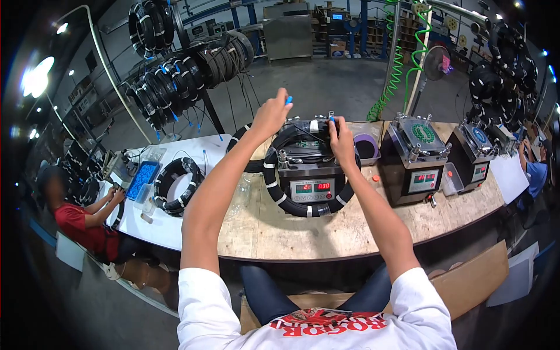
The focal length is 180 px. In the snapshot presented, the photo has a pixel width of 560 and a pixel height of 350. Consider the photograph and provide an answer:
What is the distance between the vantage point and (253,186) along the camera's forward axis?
0.804 metres

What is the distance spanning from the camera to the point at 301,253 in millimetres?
606

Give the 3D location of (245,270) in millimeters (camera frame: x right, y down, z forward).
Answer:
(-197, 460, 651)

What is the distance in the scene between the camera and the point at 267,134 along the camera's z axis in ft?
1.348

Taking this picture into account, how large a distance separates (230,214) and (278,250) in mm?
258

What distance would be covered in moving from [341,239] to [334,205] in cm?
16.3

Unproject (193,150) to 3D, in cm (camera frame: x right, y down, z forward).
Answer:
(-63.9, -8.1, 103.6)

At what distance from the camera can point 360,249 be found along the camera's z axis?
23.00 inches

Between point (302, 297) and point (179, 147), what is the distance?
3.918ft

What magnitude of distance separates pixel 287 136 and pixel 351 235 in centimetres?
44.5

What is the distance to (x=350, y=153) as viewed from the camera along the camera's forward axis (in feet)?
1.543

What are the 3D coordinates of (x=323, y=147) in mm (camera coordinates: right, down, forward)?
(97, -50, 550)

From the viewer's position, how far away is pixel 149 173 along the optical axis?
3.164ft

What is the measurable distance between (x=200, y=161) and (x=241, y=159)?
731 mm

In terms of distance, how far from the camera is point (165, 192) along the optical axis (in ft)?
2.739

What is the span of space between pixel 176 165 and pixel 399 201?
1118mm

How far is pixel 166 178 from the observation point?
0.847 meters

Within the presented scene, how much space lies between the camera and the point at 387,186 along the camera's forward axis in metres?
0.731
